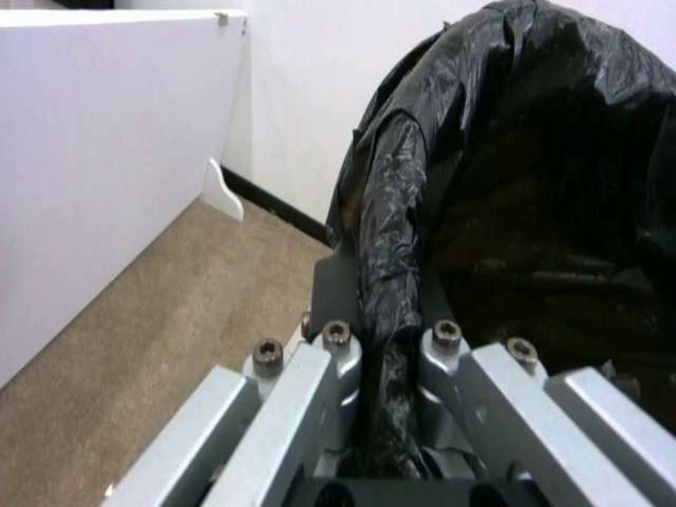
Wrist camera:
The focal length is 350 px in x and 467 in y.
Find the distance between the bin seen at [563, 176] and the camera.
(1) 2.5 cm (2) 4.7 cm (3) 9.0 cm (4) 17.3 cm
(4)

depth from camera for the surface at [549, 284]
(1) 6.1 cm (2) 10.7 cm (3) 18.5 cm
(3)

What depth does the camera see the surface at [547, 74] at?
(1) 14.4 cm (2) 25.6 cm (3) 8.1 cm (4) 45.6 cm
(1)

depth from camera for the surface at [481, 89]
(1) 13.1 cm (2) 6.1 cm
(1)

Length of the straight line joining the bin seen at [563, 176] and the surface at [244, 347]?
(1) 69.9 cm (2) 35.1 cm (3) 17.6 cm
(1)

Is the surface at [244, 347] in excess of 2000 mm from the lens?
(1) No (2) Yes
(1)

